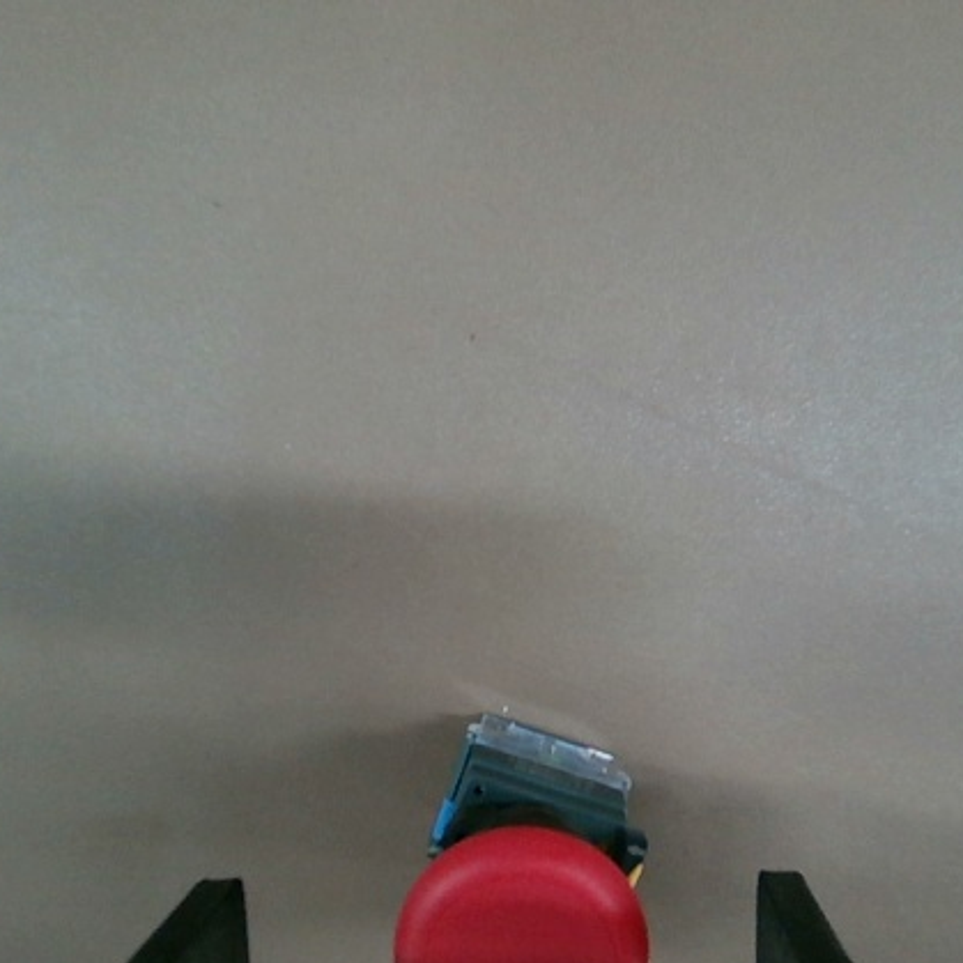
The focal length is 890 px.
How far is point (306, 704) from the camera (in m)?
0.203
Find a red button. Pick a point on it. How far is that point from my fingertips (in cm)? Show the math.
Where the fingertips would meet: at (505, 898), depth ≈ 16.4 cm
Red button: at (520, 931), depth ≈ 13.2 cm
Ahead = object depth − fingertip depth = 13.2 − 16.4 = -3.2 cm
Right of the fingertips ≈ 0.4 cm
Down from the fingertips ≈ -0.7 cm
Straight-line distance = √(ahead² + right² + down²) = √((-3.2)² + 0.4² + (-0.7)²) = 3.3 cm
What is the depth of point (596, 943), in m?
0.132
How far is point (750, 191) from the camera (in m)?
0.196
